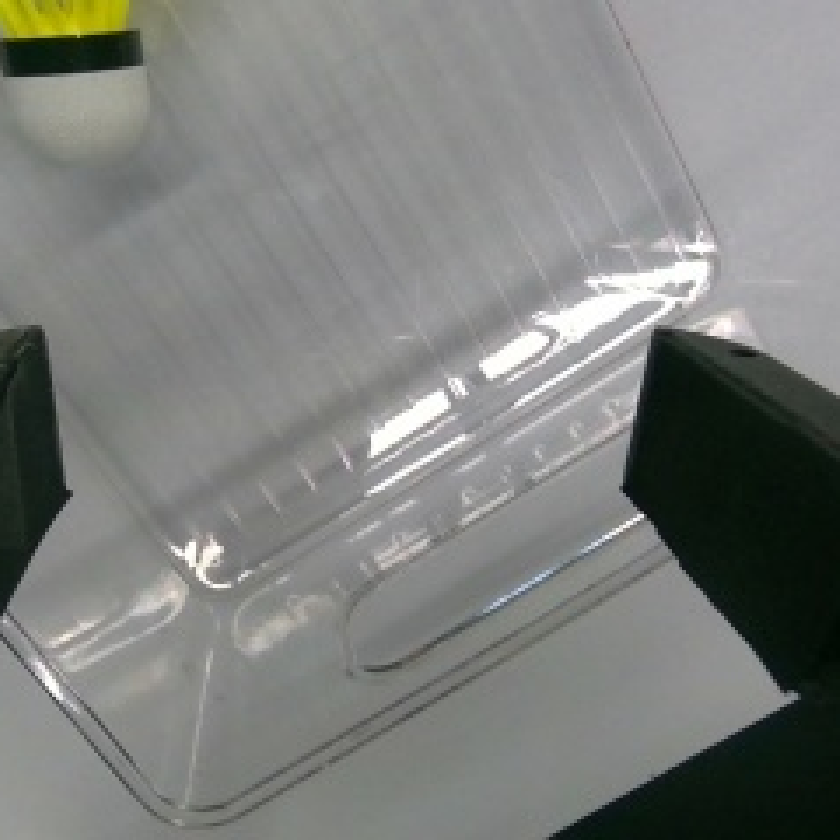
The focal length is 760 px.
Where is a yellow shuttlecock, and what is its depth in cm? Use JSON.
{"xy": [71, 57], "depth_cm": 13.4}
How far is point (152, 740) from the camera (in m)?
0.202
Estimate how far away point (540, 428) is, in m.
0.190
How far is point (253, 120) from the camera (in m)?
0.167
